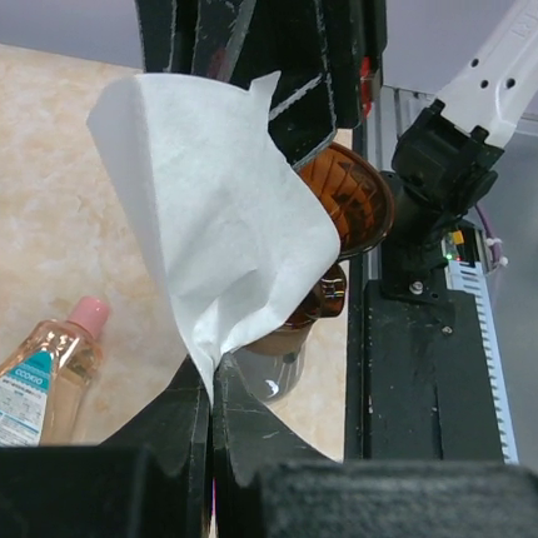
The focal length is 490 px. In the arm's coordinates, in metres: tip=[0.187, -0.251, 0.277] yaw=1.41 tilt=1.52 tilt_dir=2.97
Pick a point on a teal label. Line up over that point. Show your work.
Teal label: pixel (33, 372)
Going straight down, the gripper lands at: (210, 364)
Error right in the picture ≈ -0.125 m
Error up in the picture ≈ 0.105 m
Picture right, in the arm's axes = (cos(yaw), sin(yaw)) = (cos(1.41), sin(1.41)) = (0.160, 0.987)
Picture up, in the arm's axes = (-sin(yaw), cos(yaw)) = (-0.987, 0.160)
Move = error right * picture right + error up * picture up = -0.125 * (0.160, 0.987) + 0.105 * (-0.987, 0.160) = (-0.124, -0.107) m
New position = tip + move = (0.187, -0.251) + (-0.124, -0.107) = (0.063, -0.358) m
Distance to move = sqrt((-0.124)^2 + (-0.107)^2) = 0.164 m
Lined up already (within 0.02 m)? 0.164 >= 0.02, so no
